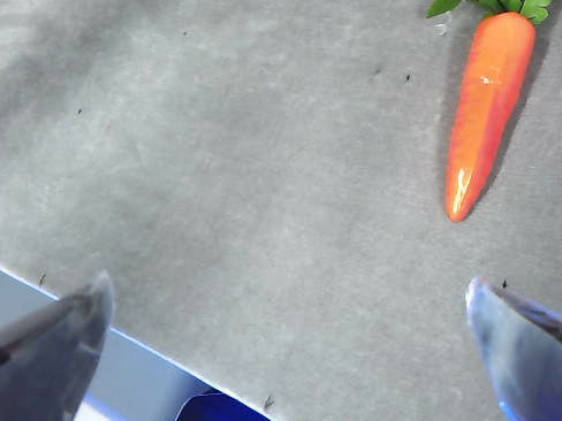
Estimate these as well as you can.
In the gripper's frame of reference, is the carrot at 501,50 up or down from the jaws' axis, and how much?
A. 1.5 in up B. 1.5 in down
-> A
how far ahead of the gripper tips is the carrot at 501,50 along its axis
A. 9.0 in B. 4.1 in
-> A
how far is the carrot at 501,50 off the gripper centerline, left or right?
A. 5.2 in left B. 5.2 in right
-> B
